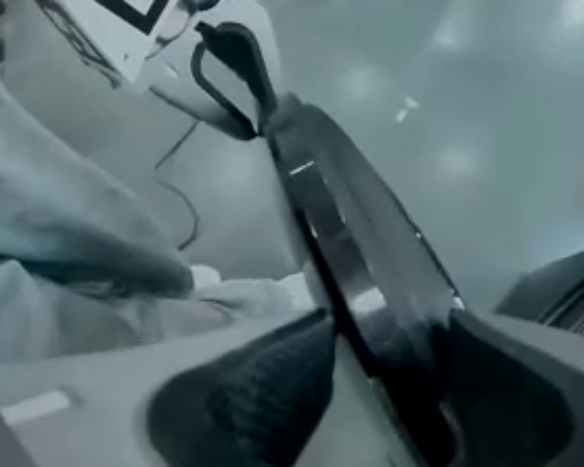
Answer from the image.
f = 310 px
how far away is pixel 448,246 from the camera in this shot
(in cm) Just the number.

77.1

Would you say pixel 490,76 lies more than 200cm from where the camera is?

no

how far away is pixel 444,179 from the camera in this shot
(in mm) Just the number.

823

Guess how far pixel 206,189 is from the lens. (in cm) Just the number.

93.0

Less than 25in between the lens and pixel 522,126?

no

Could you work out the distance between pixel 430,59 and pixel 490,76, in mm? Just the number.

245

